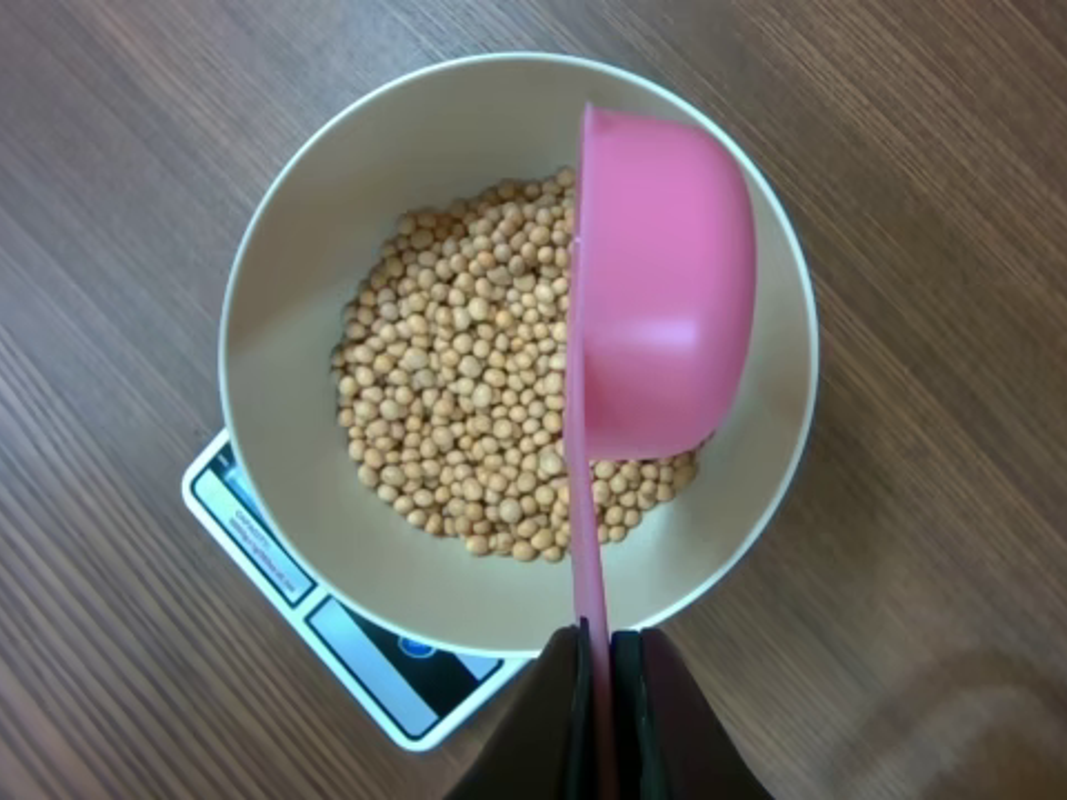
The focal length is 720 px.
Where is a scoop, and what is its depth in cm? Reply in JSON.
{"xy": [667, 267], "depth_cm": 11.9}
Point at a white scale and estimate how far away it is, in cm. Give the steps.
Pixel: (421, 687)
Edge pixels: (182, 490), (473, 710)
Apparent size = √((473 - 182)² + (710 - 490)²) = 365 px
True size ≈ 14.9 cm
Depth = focal length × true size / apparent size = 720 × 14.9 / 365 = 29.4 cm
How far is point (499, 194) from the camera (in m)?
0.250
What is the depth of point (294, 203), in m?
0.210
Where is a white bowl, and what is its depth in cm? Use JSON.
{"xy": [470, 123], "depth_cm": 22.1}
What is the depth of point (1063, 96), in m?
0.291
